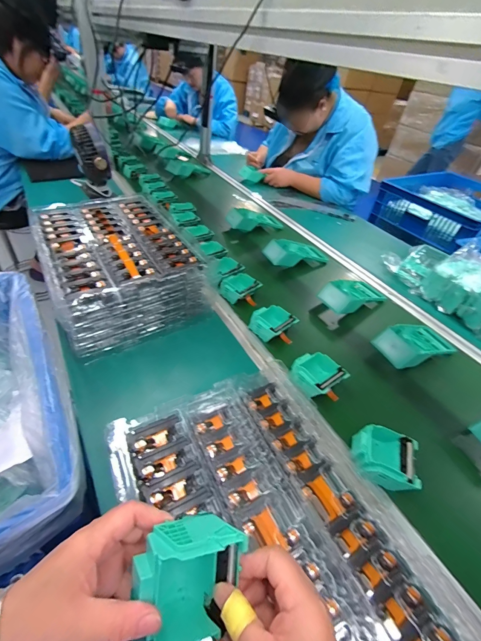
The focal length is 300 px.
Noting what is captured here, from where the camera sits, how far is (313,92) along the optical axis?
1.118 m

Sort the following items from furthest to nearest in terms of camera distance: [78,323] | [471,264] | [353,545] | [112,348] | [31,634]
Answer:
1. [471,264]
2. [112,348]
3. [78,323]
4. [353,545]
5. [31,634]

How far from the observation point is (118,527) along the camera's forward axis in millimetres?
230

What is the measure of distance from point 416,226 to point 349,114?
59.9cm

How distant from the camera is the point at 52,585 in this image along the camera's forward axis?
0.666 feet

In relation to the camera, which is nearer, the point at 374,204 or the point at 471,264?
the point at 471,264

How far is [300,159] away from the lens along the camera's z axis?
1318mm

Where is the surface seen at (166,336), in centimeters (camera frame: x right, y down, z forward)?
(-15.1, 3.2, 60.3)

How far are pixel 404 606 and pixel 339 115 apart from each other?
1454 millimetres

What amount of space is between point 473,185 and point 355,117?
1180 millimetres

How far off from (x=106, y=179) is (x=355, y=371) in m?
0.863

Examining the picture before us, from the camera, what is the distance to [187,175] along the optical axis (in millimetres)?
1301

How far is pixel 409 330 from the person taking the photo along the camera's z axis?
68.0cm

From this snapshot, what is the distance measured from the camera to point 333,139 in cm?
122.6

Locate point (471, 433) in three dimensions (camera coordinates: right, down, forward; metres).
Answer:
(0.398, 0.195, 0.528)

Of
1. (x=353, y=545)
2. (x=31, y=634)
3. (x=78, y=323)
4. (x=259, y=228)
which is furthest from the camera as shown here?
(x=259, y=228)

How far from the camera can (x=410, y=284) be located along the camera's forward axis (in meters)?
0.843

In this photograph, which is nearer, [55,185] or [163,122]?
[55,185]

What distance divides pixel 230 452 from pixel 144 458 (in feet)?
0.359

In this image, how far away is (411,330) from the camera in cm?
68.2

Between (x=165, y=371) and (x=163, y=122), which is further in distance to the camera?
(x=163, y=122)

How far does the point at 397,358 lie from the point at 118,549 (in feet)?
1.812

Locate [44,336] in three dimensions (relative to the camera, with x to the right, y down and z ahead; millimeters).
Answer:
(-317, 26, 478)
